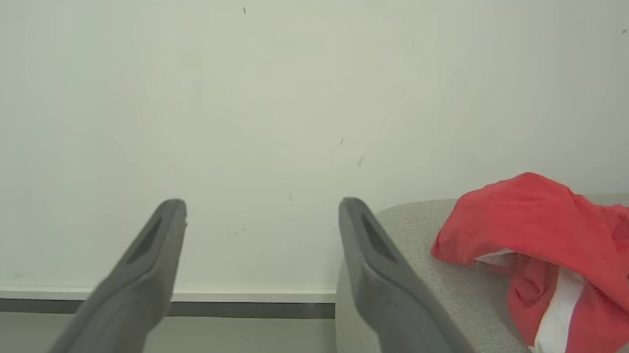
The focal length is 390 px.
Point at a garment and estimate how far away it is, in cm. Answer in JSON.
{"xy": [570, 246], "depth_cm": 25.8}
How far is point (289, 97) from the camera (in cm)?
61.5
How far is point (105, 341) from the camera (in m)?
0.069
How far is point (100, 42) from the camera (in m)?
0.606
